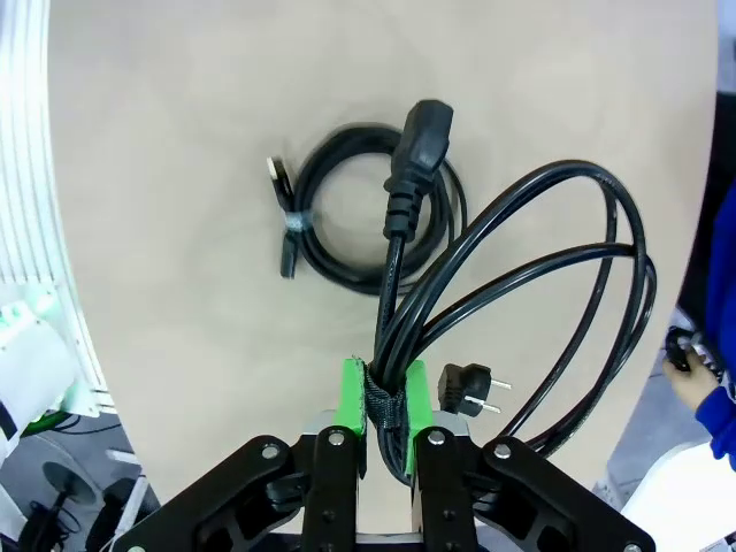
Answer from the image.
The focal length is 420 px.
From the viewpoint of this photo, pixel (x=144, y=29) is 23.8 cm away.
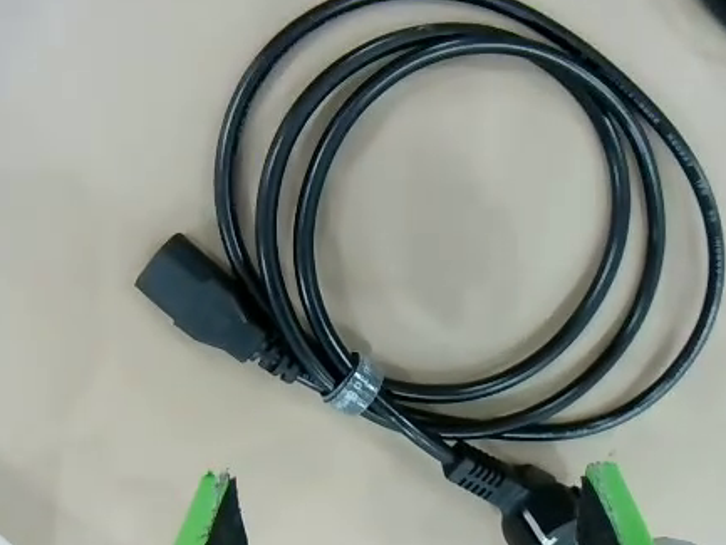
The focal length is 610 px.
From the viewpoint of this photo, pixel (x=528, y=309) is 21.1 cm away.
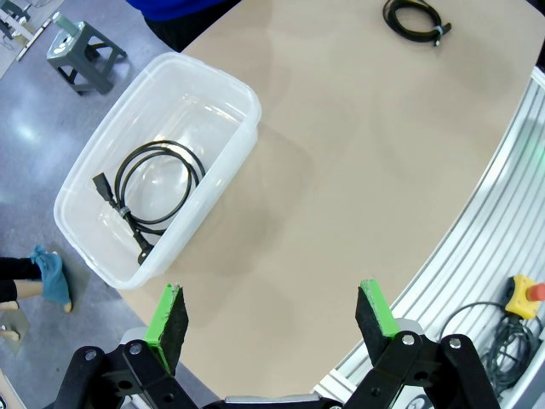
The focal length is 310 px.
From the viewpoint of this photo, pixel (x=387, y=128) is 47.9 cm away.
